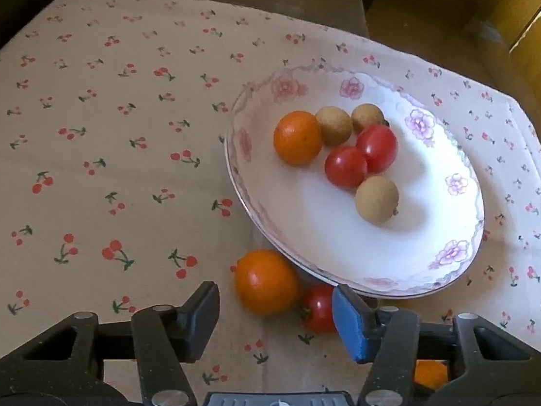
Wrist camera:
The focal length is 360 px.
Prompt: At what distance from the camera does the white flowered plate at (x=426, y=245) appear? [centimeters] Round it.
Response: It's 23 centimeters away.

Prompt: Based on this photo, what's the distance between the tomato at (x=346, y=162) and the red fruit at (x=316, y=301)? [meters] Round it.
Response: My estimate is 0.09 meters.

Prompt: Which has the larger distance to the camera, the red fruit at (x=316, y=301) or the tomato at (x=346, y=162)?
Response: The farther one is the tomato.

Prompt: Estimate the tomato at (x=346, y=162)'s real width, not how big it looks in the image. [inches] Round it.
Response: Somewhere near 1 inch.

